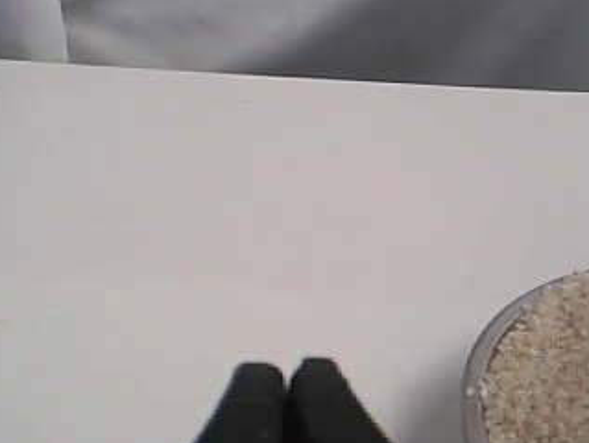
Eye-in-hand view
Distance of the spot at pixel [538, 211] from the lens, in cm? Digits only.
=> 51.9
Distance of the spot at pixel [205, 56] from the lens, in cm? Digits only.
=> 83.9
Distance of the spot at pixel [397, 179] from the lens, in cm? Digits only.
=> 54.1
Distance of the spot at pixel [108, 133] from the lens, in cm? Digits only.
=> 58.1
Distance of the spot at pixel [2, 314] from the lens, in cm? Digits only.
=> 42.5
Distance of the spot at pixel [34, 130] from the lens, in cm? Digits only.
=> 58.2
